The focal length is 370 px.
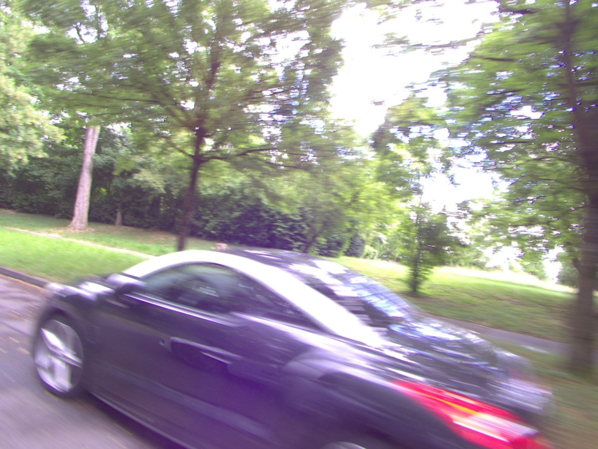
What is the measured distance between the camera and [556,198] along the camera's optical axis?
522 inches

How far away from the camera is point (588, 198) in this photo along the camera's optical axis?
15.4ft

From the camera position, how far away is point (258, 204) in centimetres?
1798

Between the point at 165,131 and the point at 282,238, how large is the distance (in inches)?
371

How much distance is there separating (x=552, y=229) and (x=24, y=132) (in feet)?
64.0

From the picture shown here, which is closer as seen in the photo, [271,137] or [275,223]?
[271,137]

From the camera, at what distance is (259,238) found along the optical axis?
18456mm

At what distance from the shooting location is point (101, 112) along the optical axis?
29.2ft

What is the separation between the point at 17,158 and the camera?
1208cm

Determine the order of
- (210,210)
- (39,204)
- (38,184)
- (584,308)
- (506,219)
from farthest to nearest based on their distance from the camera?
(38,184), (39,204), (210,210), (506,219), (584,308)

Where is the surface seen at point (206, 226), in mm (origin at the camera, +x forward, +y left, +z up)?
(19554, 4882, -129)

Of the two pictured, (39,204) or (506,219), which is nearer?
(506,219)

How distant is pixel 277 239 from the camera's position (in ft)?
59.3

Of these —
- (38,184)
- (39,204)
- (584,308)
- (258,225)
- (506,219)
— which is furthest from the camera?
(38,184)

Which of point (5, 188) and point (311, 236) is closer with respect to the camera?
point (311, 236)

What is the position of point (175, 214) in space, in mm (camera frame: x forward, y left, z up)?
(21048, 6992, 533)

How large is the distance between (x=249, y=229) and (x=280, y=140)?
44.0 ft

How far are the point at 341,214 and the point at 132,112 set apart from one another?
318 inches

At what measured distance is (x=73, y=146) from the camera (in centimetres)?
2615

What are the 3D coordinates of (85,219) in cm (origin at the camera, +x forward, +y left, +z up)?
(2023, 1158, 27)

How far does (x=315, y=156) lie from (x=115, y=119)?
4509mm

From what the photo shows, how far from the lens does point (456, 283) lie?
46.5 ft

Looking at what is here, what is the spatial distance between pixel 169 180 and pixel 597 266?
58.2ft
